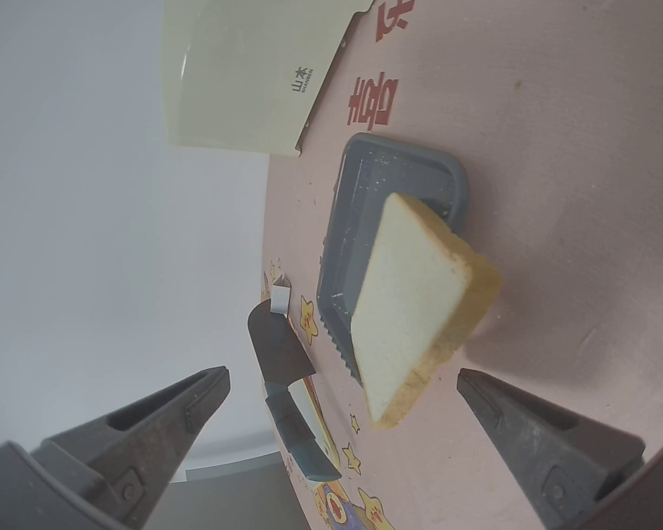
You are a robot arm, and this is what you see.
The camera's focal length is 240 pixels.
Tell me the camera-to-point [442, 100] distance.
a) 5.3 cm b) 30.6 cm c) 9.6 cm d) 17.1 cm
c) 9.6 cm
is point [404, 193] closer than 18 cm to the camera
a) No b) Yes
b) Yes
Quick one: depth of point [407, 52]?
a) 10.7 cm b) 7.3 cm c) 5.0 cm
a) 10.7 cm
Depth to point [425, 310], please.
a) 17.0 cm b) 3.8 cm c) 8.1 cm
c) 8.1 cm
